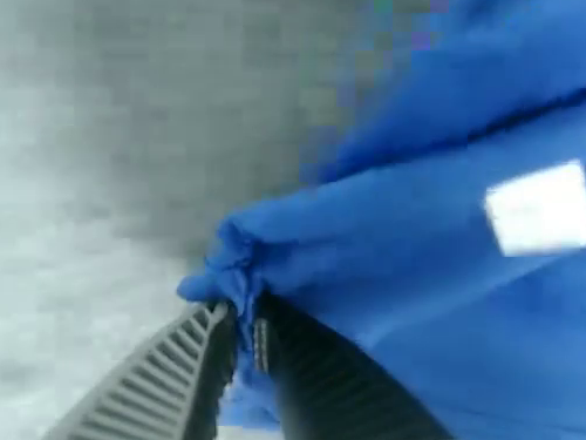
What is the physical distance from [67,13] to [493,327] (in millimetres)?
120

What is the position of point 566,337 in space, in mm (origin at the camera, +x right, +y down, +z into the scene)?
(69, 30, 136)

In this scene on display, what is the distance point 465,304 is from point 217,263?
0.202ft

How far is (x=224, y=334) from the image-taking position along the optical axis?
115 mm

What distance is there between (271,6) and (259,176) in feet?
0.12

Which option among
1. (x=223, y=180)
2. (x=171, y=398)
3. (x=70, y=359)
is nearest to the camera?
(x=171, y=398)

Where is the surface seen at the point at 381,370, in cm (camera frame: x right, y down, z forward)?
(1.7, 2.9, 10.3)

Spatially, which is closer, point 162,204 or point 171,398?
point 171,398

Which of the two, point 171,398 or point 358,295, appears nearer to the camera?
point 171,398

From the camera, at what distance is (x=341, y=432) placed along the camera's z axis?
3.39 inches

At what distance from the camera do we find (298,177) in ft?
0.39

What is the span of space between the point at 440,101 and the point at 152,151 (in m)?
0.06

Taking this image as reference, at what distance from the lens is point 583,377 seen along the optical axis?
0.465 ft

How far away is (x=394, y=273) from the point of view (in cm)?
12.6

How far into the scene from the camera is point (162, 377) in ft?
0.32

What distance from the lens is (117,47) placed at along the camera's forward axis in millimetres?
103

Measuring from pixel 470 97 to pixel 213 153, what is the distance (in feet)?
0.18

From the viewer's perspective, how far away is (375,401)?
93 millimetres

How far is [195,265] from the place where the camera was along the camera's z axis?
0.13 m

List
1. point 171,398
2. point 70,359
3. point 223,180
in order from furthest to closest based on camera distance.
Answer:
point 70,359 > point 223,180 > point 171,398

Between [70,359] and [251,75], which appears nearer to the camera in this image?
[251,75]

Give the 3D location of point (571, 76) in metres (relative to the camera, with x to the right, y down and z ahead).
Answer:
(0.055, -0.028, 0.106)

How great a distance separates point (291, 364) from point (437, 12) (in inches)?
2.95
